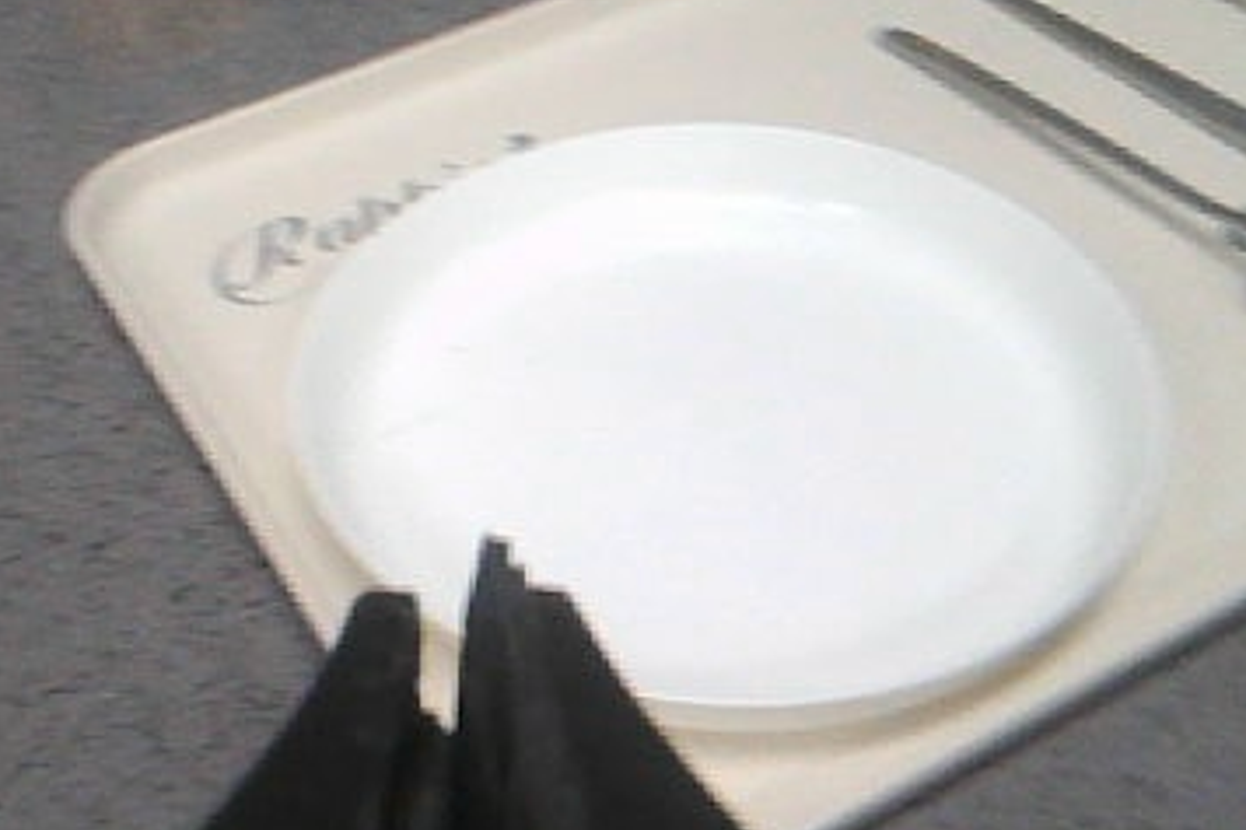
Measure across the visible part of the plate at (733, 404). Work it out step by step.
Physical span ≈ 18.7 cm
Edge pixels: (350, 242), (1112, 586)
Span in the image = √((1112 - 350)² + (586 - 242)²) = 836 px
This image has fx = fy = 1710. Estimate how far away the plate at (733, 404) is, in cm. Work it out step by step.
Depth = focal length × physical span / span in the image = 1710 × 18.7 / 836 = 38.2 cm
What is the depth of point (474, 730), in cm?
11.5
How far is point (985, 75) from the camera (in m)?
0.48
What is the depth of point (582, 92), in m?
0.50
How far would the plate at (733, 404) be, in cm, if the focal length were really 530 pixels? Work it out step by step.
Depth = focal length × physical span / span in the image = 530 × 18.7 / 836 = 11.9 cm
